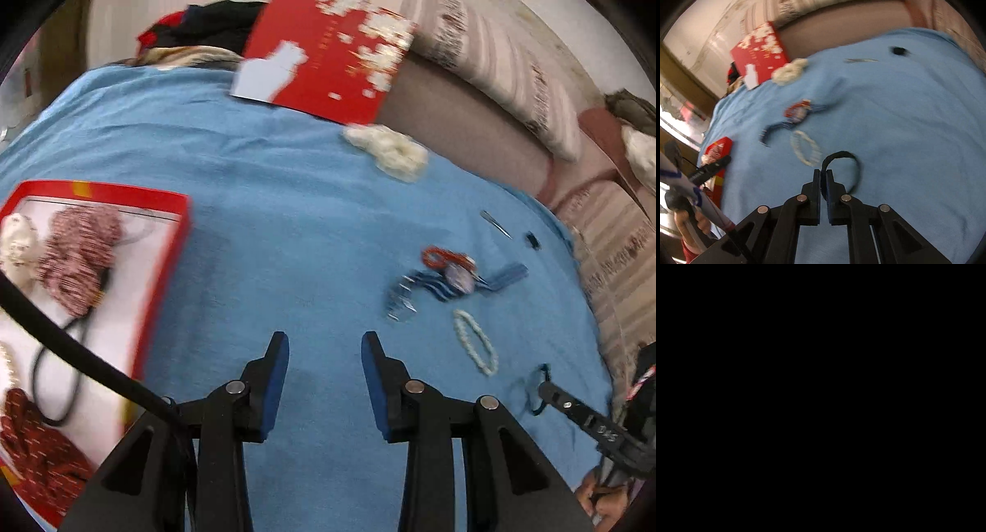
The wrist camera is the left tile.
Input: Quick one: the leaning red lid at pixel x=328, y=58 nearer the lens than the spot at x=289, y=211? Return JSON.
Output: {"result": false}
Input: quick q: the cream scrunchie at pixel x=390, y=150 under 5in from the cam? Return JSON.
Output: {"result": false}
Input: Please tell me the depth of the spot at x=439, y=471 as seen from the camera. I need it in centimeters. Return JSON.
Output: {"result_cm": 4.1}
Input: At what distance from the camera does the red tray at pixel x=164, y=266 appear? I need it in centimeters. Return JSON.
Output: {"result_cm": 13.2}
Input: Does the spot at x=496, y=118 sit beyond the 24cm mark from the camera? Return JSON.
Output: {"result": true}
